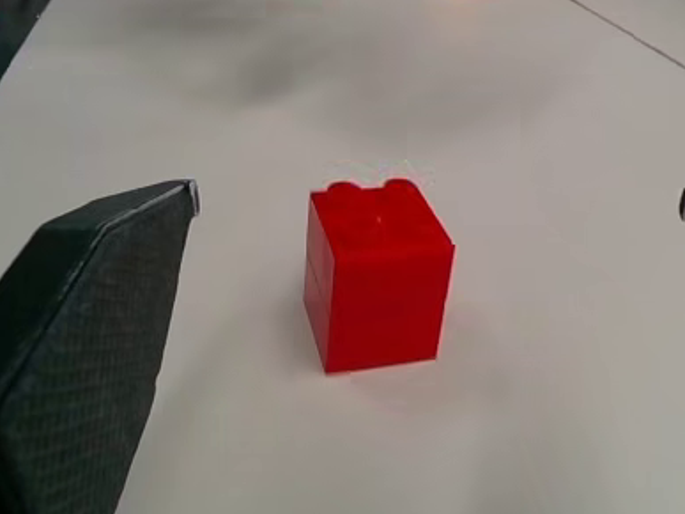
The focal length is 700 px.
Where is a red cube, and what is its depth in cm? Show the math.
Pixel: (381, 252)
Opposite edges: (379, 188), (379, 366)
Apparent span = 366 - 188 = 178 px
Real span: about 4.7 cm
Depth = focal length * real span / apparent span = 700 * 4.7 / 178 = 18.5 cm
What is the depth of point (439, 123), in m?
0.326
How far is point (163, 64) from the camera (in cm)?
35.4
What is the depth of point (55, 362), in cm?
6.0
